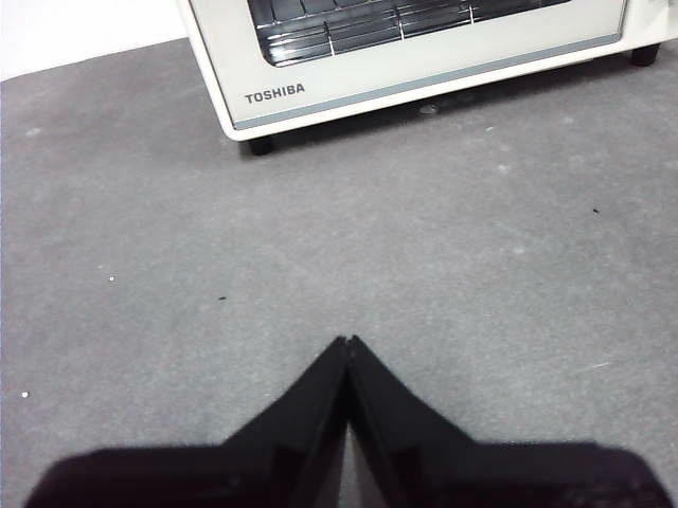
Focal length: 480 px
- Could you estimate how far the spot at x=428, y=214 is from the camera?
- The spot at x=428, y=214 appears at a camera distance of 11.8 inches.
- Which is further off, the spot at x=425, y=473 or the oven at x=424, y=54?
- Between the spot at x=425, y=473 and the oven at x=424, y=54, the greater distance from the camera belongs to the oven at x=424, y=54.
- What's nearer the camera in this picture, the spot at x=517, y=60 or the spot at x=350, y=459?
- Measured from the camera, the closer of the spot at x=517, y=60 and the spot at x=350, y=459 is the spot at x=350, y=459.
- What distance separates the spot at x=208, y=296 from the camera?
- The spot at x=208, y=296 sits 10.9 inches from the camera.
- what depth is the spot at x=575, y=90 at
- From where the picture was taken, the spot at x=575, y=90 is about 15.1 inches away.
